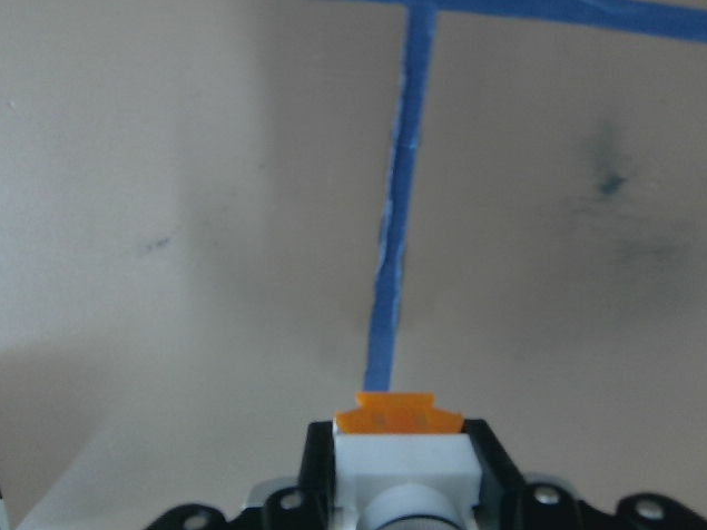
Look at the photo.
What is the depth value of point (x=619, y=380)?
approx. 222 mm
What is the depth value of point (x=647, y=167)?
approx. 191 mm
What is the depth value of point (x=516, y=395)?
approx. 222 mm
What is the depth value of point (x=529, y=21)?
approx. 172 mm
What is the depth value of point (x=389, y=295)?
approx. 203 mm
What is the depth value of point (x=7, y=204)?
approx. 184 mm
